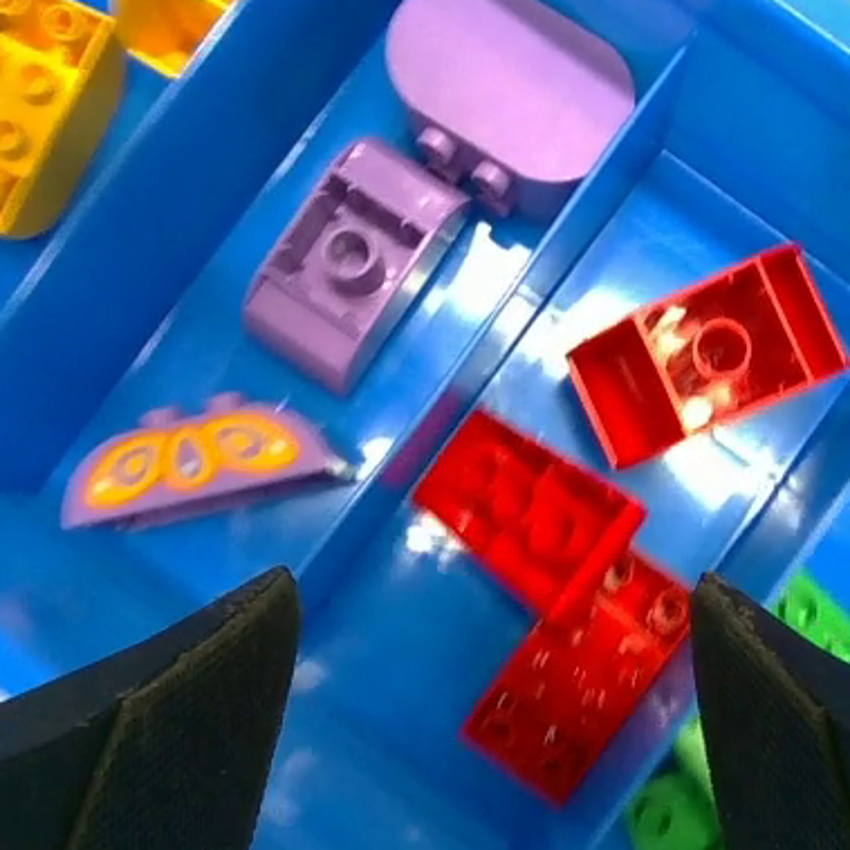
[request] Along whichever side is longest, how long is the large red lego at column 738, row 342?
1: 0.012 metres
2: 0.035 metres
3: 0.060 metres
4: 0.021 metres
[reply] 3
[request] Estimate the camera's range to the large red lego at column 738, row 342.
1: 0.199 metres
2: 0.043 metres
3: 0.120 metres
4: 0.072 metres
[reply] 1
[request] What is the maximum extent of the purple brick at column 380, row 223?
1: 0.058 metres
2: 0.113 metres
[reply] 1
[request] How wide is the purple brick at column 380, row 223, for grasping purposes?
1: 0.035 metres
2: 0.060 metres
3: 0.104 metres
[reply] 1
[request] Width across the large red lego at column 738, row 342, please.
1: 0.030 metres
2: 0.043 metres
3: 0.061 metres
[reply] 1
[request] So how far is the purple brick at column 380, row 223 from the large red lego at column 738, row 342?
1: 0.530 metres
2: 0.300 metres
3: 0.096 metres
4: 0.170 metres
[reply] 3
